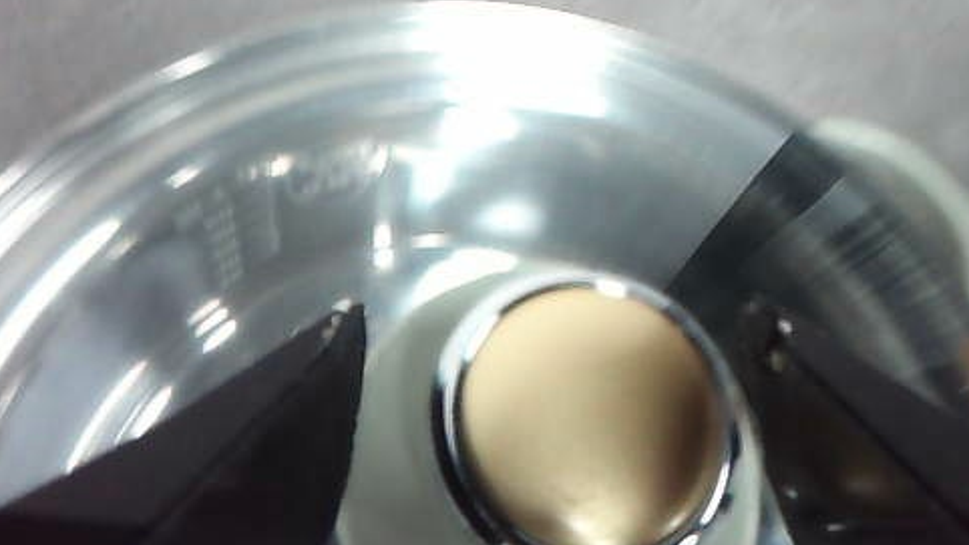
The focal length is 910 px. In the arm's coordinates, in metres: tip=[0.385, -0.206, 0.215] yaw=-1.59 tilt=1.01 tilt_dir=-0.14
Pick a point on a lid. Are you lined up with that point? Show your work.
Lid: pixel (298, 188)
Spot straight below the gripper: (547, 348)
Error right in the image ≈ -0.049 m
Error up in the image ≈ 0.067 m
Image right, in the arm's axes = (cos(yaw), sin(yaw)) = (cos(-1.59), sin(-1.59)) = (-0.019, -1.000)
Image up, in the arm's axes = (-sin(yaw), cos(yaw)) = (1.000, -0.019)
Move = error right × image right + error up × image up = -0.049 × (-0.019, -1.000) + 0.067 × (1.000, -0.019) = (0.068, 0.048) m
New position = tip + move = (0.385, -0.206) + (0.068, 0.048) = (0.453, -0.158) m
Length of the move = √(0.068² + 0.048²) = 0.083 m
Lined up (within 0.02 m)? 0.083 ≥ 0.02, so no
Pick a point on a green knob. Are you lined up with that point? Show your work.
Green knob: pixel (590, 419)
Spot straight below the gripper: (547, 348)
Error right in the image ≈ 0.007 m
Error up in the image ≈ -0.010 m
Image right, in the arm's axes = (cos(yaw), sin(yaw)) = (cos(-1.59), sin(-1.59)) = (-0.019, -1.000)
Image up, in the arm's axes = (-sin(yaw), cos(yaw)) = (1.000, -0.019)
Move = error right × image right + error up × image up = 0.007 × (-0.019, -1.000) + (-0.010) × (1.000, -0.019) = (-0.010, -0.007) m
New position = tip + move = (0.385, -0.206) + (-0.010, -0.007) = (0.375, -0.213) m
Length of the move = √((-0.010)² + (-0.007)²) = 0.012 m
Lined up (within 0.02 m)? 0.012 < 0.02, so yes
